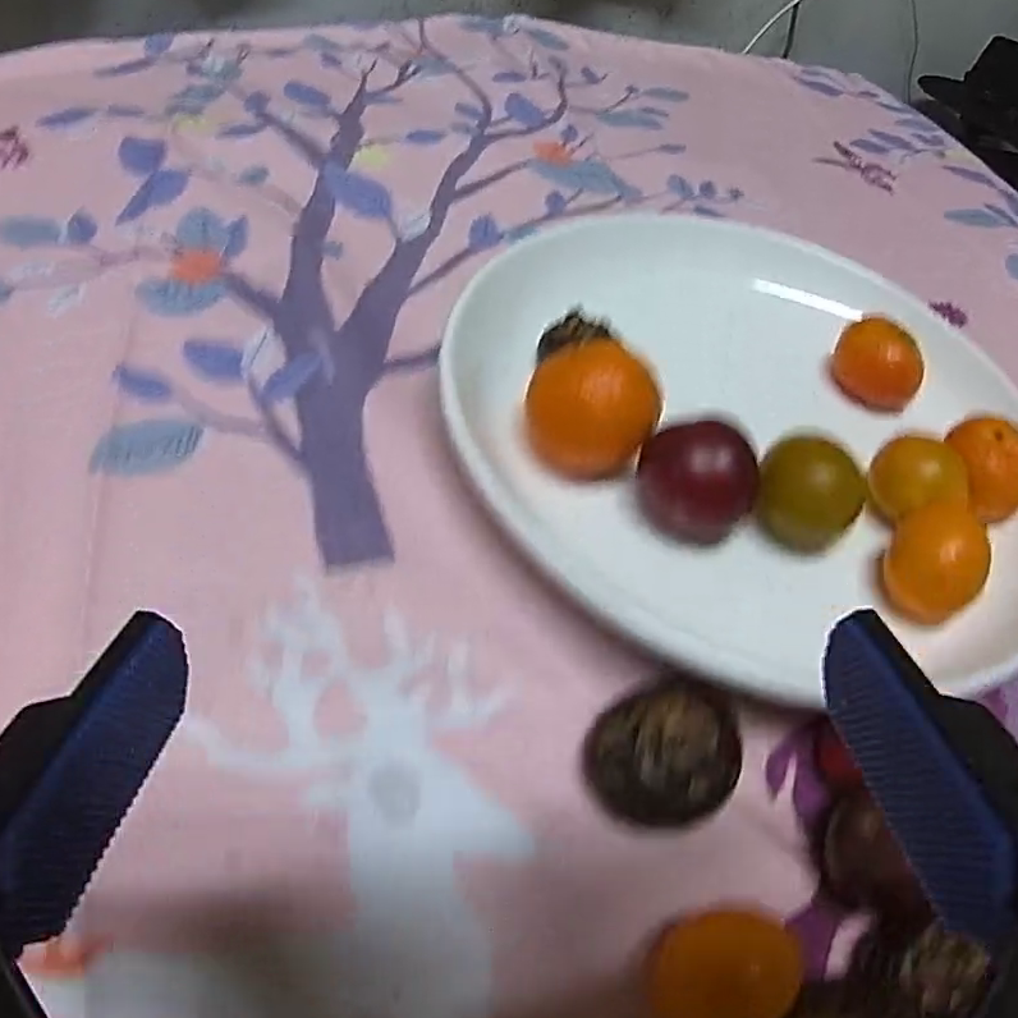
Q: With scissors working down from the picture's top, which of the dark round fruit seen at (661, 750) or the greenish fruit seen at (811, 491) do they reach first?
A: The greenish fruit.
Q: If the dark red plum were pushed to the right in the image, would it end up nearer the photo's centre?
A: No.
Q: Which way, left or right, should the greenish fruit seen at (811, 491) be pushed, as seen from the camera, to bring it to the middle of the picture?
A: Left.
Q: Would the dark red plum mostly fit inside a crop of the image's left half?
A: No.
